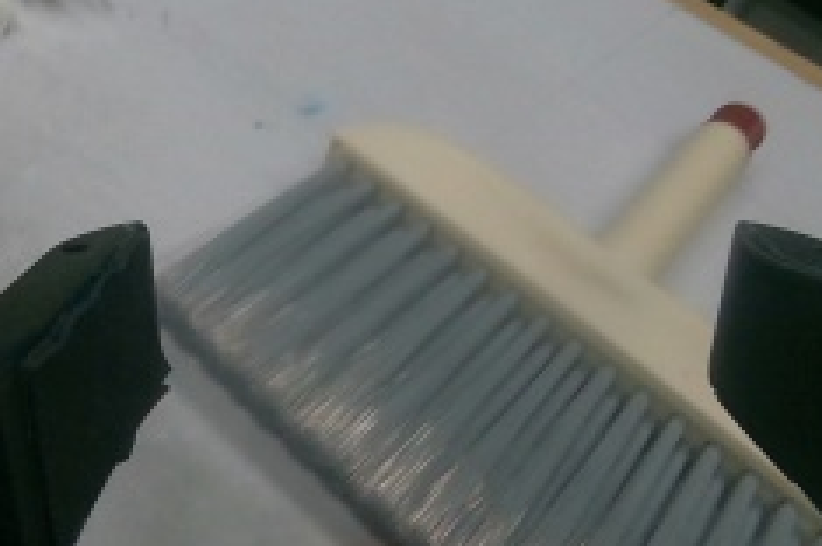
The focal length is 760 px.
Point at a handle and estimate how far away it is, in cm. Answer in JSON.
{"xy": [690, 183], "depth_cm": 26.0}
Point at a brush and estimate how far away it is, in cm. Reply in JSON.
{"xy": [452, 341], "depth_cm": 17.7}
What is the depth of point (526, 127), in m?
0.284
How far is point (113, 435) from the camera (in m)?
0.084
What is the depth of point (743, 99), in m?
0.363
